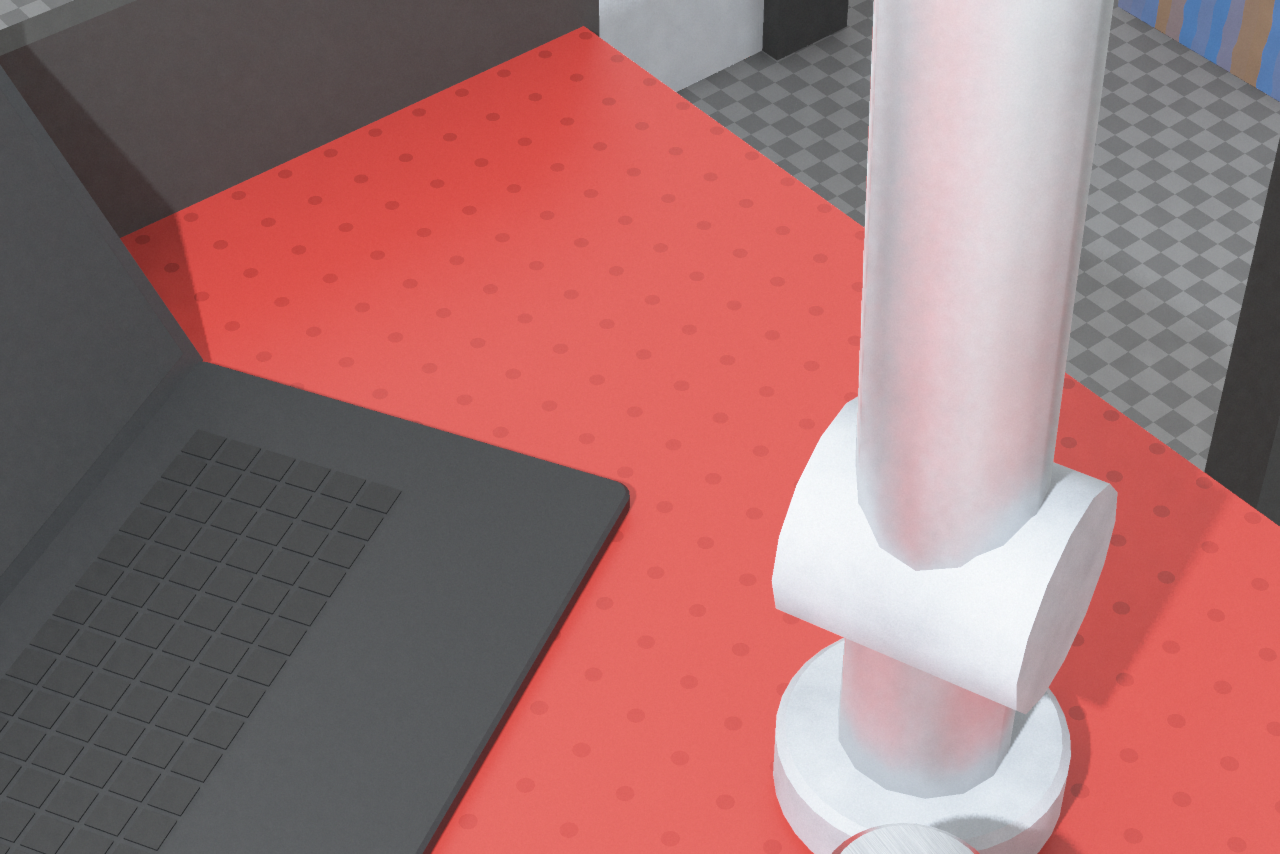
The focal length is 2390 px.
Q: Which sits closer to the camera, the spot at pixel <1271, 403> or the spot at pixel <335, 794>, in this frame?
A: The spot at pixel <335, 794>.
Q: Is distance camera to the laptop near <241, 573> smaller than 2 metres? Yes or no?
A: Yes.
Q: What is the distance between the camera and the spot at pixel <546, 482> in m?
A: Around 1.139 metres.
